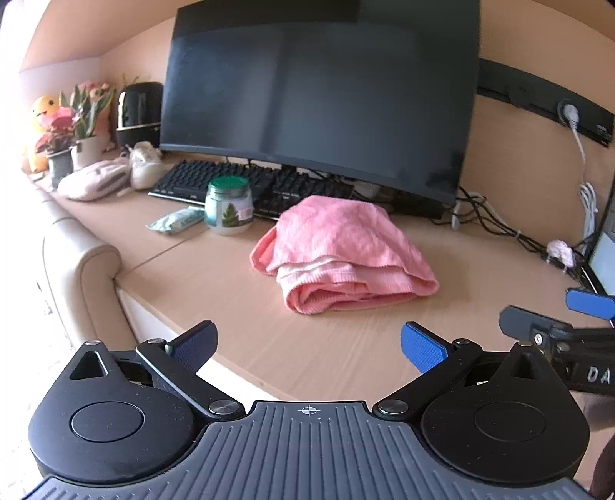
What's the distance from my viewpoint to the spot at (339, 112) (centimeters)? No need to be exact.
45 centimeters

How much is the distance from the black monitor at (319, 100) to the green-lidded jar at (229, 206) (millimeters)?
241 millimeters

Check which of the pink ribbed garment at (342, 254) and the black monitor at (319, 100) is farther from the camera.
The black monitor

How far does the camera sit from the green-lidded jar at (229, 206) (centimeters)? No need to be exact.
43 centimeters

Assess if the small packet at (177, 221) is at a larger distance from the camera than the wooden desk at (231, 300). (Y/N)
Y

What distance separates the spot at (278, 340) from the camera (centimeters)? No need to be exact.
28 centimeters

